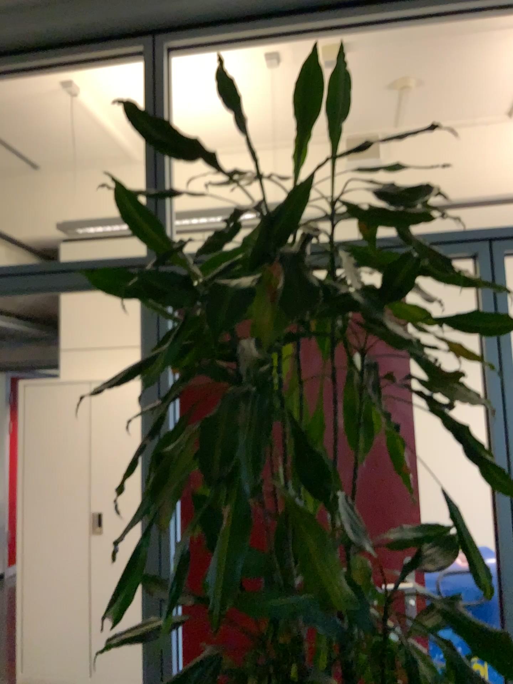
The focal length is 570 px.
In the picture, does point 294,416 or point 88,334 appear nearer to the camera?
point 294,416

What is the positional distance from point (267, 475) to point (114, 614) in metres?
0.34

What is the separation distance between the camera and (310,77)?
3.71 feet

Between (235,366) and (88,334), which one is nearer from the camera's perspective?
(235,366)

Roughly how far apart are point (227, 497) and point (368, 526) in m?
1.42

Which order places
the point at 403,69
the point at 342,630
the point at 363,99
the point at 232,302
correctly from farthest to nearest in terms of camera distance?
the point at 363,99
the point at 403,69
the point at 342,630
the point at 232,302

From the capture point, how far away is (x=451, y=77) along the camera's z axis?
340 cm

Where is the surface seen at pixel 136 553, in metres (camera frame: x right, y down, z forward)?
(-0.19, 0.34, 0.89)

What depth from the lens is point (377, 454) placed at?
7.02 ft

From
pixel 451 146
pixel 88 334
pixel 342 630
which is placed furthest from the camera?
pixel 88 334

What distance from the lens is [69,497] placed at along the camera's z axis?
363 cm

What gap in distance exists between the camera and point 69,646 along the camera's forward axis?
3.50 meters

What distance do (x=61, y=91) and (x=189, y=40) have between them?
5.71ft

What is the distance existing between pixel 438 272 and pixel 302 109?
1.42 feet

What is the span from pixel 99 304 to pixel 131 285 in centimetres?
351

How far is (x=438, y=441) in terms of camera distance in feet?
12.4

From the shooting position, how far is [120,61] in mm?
2150

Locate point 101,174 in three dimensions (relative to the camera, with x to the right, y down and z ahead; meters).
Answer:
(-1.14, -1.19, 4.24)

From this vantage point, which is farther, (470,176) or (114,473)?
(470,176)

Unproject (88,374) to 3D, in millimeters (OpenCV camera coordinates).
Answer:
(-1131, 267, 3885)

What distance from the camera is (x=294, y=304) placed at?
35.1 inches

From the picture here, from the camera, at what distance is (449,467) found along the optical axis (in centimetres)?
370

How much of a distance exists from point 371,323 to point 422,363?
0.11 metres
